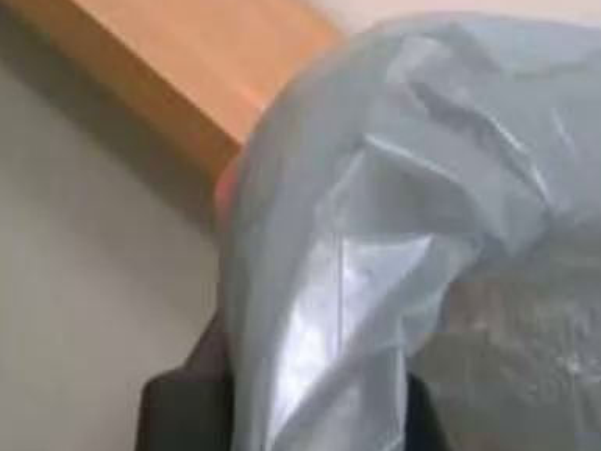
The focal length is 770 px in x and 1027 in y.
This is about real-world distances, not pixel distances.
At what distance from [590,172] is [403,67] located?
0.111 ft

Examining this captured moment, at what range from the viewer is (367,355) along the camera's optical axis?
11.1 centimetres

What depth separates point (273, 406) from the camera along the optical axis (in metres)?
0.11

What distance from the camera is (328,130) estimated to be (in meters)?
0.12

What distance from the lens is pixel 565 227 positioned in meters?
0.14

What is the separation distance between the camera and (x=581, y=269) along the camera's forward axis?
14.7 centimetres

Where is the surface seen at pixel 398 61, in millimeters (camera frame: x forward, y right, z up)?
(124, 15, 19)

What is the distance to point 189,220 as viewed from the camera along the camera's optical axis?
0.27m

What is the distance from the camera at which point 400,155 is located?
12.0 cm

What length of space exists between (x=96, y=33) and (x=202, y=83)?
40 millimetres

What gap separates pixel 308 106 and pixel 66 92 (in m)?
0.15

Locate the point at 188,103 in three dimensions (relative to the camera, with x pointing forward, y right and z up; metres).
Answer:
(0.238, -0.035, 0.028)

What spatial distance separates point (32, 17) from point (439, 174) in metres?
0.15

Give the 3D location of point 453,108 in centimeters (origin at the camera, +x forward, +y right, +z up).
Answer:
(12.4, 2.3, 1.3)

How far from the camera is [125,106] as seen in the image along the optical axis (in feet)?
0.83

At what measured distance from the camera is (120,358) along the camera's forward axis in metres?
0.28
